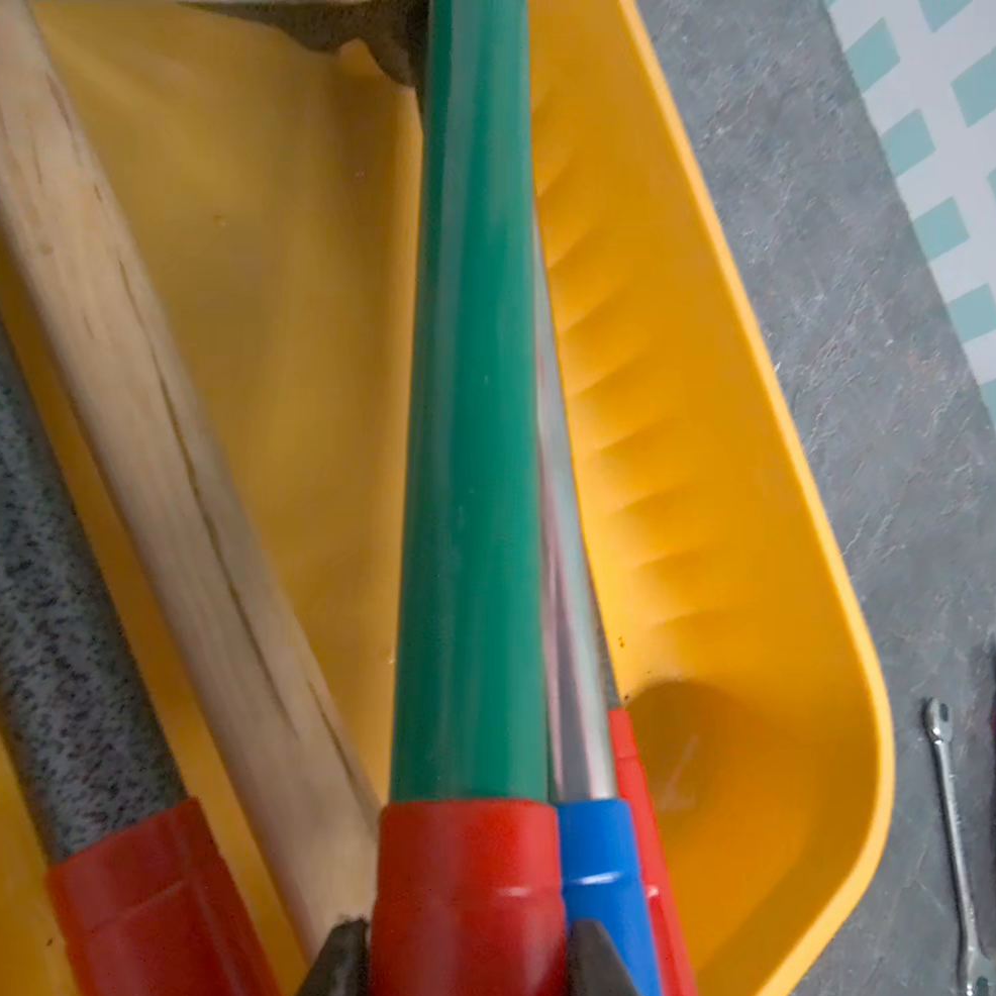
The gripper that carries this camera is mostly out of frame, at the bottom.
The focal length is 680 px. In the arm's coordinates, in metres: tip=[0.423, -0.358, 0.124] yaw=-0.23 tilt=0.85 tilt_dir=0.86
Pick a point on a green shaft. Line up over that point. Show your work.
Green shaft: at (472, 742)
Going straight down, the gripper lands at: (462, 975)
Offset right in the picture ≈ -0.007 m
Offset up in the picture ≈ 0.029 m
Picture right, in the arm's axes = (cos(yaw), sin(yaw)) = (cos(-0.23), sin(-0.23)) = (0.974, -0.228)
Picture up, in the arm's axes = (-sin(yaw), cos(yaw)) = (0.228, 0.974)
Move = offset right × picture right + offset up × picture up = -0.007 × (0.974, -0.228) + 0.029 × (0.228, 0.974) = (0.000, 0.030) m
Goal = tip + move = (0.423, -0.358) + (0.000, 0.030) = (0.423, -0.328) m
Distance to move = √(0.000² + 0.030²) = 0.030 m
Lined up to begin with (within 0.02 m)? 0.030 ≥ 0.02, so no
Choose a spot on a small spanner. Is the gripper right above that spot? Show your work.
Small spanner: at (971, 974)
Going straight down, the gripper lands at: (462, 975)
Offset right in the picture ≈ 0.338 m
Offset up in the picture ≈ -0.059 m
Picture right, in the arm's axes = (cos(yaw), sin(yaw)) = (cos(-0.23), sin(-0.23)) = (0.974, -0.228)
Picture up, in the arm's axes = (-sin(yaw), cos(yaw)) = (0.228, 0.974)
Move = offset right × picture right + offset up × picture up = 0.338 × (0.974, -0.228) + (-0.059) × (0.228, 0.974) = (0.316, -0.135) m
Goal = tip + move = (0.423, -0.358) + (0.316, -0.135) = (0.739, -0.493) m
Distance to move = √(0.316² + (-0.135)²) = 0.344 m
Lined up (within 0.02 m)? 0.344 ≥ 0.02, so no
